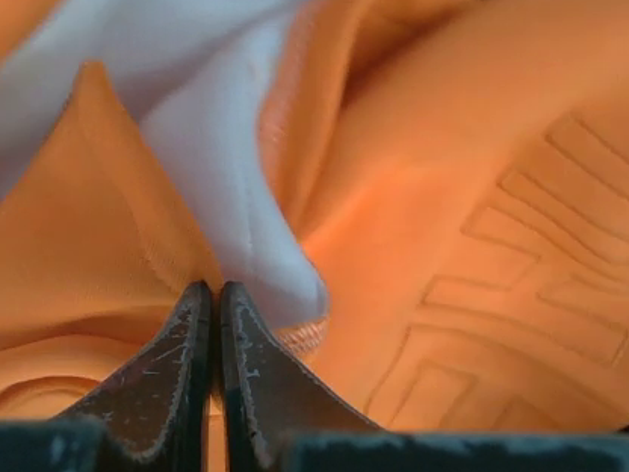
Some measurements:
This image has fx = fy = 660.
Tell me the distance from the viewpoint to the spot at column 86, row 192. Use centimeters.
16.9 cm
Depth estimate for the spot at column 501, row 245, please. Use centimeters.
22.2 cm
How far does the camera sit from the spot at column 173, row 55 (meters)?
0.192 m
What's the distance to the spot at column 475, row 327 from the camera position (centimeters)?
25.0 cm
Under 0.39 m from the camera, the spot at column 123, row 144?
yes
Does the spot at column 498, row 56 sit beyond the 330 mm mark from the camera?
no
